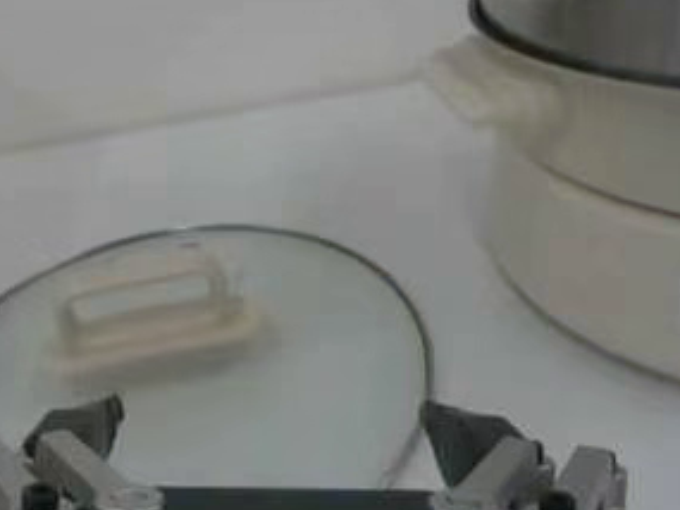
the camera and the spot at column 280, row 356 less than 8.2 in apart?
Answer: no
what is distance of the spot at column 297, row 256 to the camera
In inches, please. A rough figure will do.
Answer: 19
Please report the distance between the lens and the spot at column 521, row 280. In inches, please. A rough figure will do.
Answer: 17
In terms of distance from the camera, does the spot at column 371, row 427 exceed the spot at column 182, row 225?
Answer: no
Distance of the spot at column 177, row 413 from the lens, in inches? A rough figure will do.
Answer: 15
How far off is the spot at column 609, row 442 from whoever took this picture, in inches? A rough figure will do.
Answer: 14
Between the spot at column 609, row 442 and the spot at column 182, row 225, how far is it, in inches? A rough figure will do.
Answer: 12
